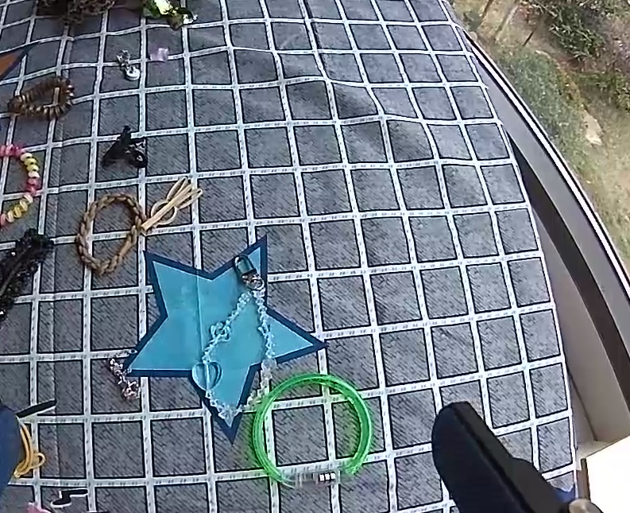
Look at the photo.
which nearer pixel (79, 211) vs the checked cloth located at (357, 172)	pixel (79, 211)
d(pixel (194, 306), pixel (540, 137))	87.1 centimeters
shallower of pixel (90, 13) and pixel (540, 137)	pixel (90, 13)
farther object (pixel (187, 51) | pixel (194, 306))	pixel (187, 51)
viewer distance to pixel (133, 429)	28.3 centimeters
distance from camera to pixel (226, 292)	32.8 centimeters
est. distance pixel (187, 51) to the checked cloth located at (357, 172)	18.6 centimeters
